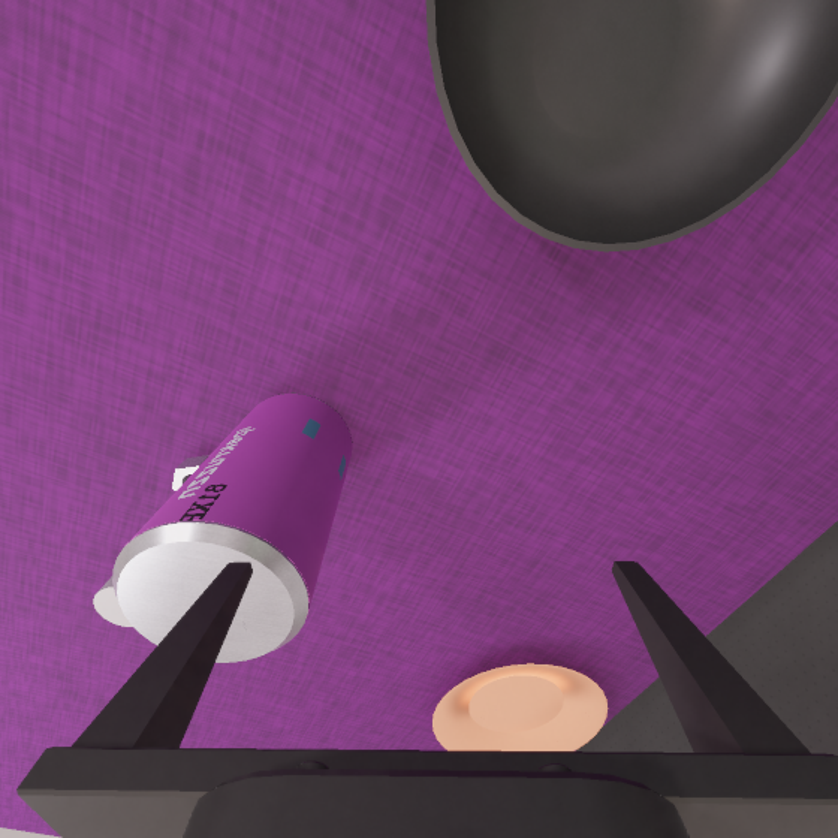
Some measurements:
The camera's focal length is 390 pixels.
With respect to the fingers, the can near [244, 520] is located on the left.
Projected onto the approach axis, the distance from the fingertips to the can near [244, 520] comes to 2.1 centimetres.
Of the bowl near [629, 106] and the plate near [521, 711], the one closer to the gripper's fingertips is the bowl.
To reach the point at [473, 653], the hand has to go right.
To bring the fingertips to the point at [602, 153], the gripper must move 7.9 centimetres right, 11.4 centimetres up and 13.9 centimetres forward.
For a straight-on approach to the point at [521, 666], shift the end effector 7.8 centimetres right and 23.6 centimetres down.
Counting only the direction the gripper points, the point at [521, 666] is ahead of the jaw tips by 11.6 centimetres.
